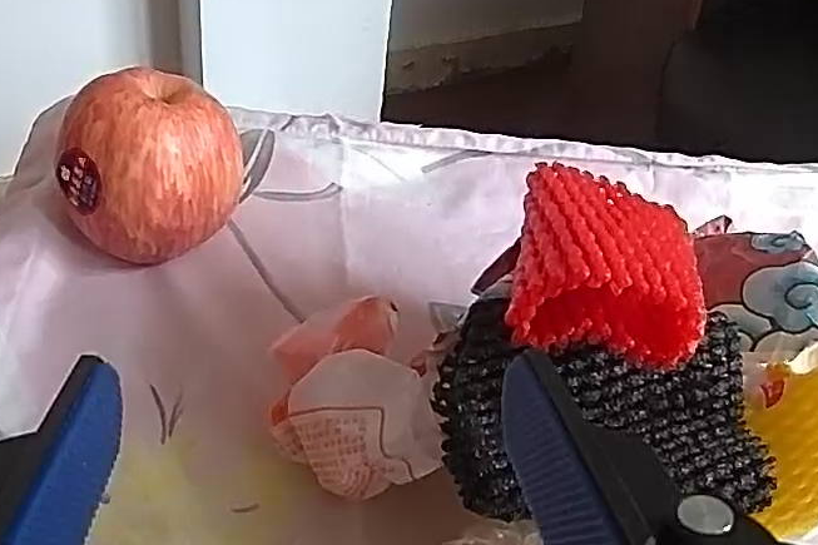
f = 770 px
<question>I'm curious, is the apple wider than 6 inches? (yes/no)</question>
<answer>No.</answer>
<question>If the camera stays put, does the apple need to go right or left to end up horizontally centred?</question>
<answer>Right.</answer>
